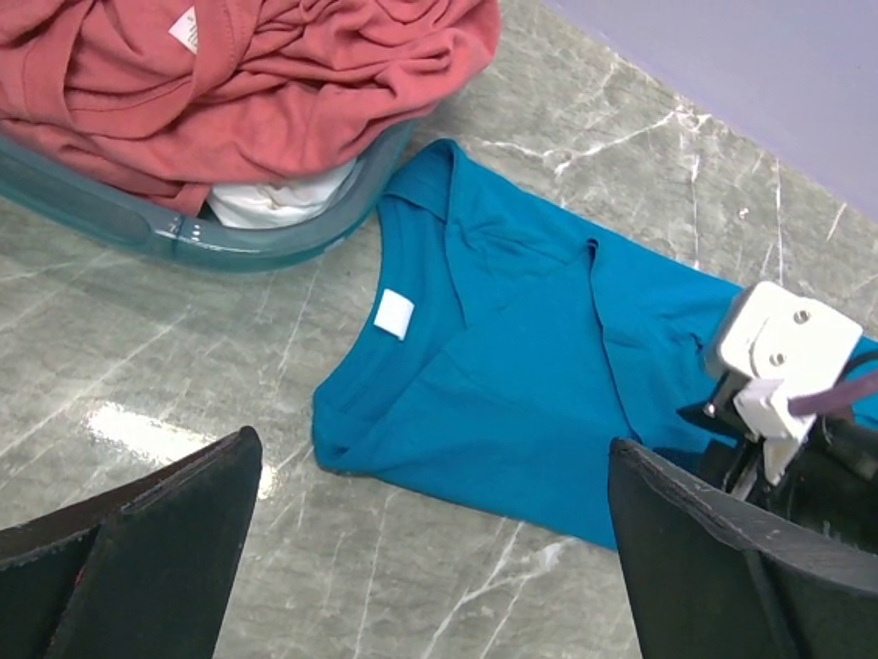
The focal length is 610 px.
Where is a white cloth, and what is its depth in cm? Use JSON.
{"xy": [288, 202], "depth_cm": 35.2}
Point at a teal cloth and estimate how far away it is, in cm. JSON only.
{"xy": [557, 338], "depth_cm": 42.9}
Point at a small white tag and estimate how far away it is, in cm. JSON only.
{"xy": [393, 311], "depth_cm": 38.4}
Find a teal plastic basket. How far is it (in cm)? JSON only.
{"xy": [118, 218], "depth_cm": 27.1}
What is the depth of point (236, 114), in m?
0.34
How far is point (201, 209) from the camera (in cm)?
35.7
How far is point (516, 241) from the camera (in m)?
0.43
